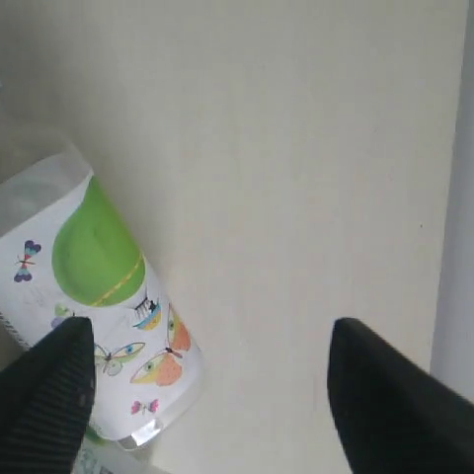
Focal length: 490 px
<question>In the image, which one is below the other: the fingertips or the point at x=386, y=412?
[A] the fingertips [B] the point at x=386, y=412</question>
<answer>B</answer>
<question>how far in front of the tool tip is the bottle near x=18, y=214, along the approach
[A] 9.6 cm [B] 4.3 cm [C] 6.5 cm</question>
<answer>C</answer>
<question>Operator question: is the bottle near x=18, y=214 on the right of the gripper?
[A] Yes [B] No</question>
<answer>B</answer>
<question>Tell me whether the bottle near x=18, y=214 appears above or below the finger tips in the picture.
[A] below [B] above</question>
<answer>B</answer>
